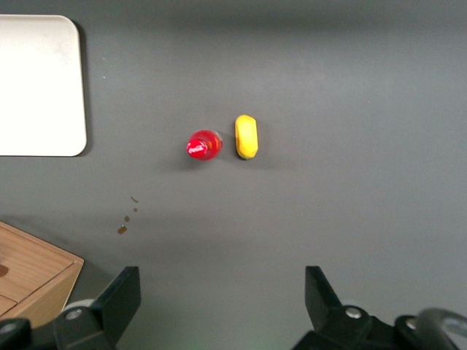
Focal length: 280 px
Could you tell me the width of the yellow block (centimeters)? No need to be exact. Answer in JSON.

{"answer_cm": 4}

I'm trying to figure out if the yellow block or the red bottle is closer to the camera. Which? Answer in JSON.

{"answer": "red bottle"}

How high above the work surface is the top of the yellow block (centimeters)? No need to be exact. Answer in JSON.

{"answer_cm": 5}

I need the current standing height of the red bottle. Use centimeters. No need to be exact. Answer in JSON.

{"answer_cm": 18}

